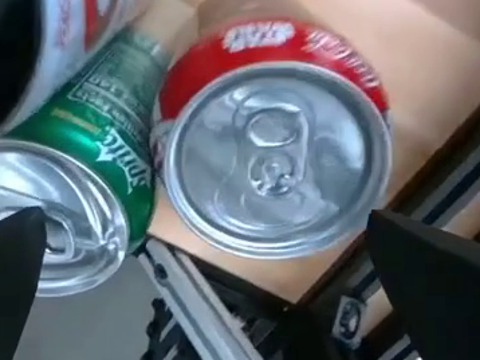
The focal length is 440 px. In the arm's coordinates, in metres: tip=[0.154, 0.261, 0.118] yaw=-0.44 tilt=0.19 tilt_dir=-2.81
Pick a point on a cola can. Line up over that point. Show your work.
Cola can: at (270, 141)
Going straight down, the gripper lands at: (219, 203)
Offset right in the picture ≈ 0.012 m
Offset up in the picture ≈ 0.018 m
Picture right, in the arm's axes = (cos(yaw), sin(yaw)) = (cos(-0.44), sin(-0.44)) = (0.905, -0.426)
Picture up, in the arm's axes = (-sin(yaw), cos(yaw)) = (0.426, 0.905)
Move = offset right * picture right + offset up * picture up = 0.012 * (0.905, -0.426) + 0.018 * (0.426, 0.905) = (0.019, 0.011) m
Goal = tip + move = (0.154, 0.261) + (0.019, 0.011) = (0.173, 0.272) m
Distance to move = sqrt(0.019^2 + 0.011^2) = 0.022 m
Lined up already (within 0.02 m)? 0.022 >= 0.02, so no
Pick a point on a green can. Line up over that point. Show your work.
Green can: at (67, 165)
Going straight down, the gripper lands at: (219, 203)
Offset right in the picture ≈ -0.040 m
Offset up in the picture ≈ 0.010 m
Picture right, in the arm's axes = (cos(yaw), sin(yaw)) = (cos(-0.44), sin(-0.44)) = (0.905, -0.426)
Picture up, in the arm's axes = (-sin(yaw), cos(yaw)) = (0.426, 0.905)
Move = offset right * picture right + offset up * picture up = -0.040 * (0.905, -0.426) + 0.010 * (0.426, 0.905) = (-0.032, 0.026) m
Goal = tip + move = (0.154, 0.261) + (-0.032, 0.026) = (0.122, 0.287) m
Distance to move = sqrt((-0.032)^2 + 0.026^2) = 0.041 m
Lined up already (within 0.02 m)? 0.041 >= 0.02, so no
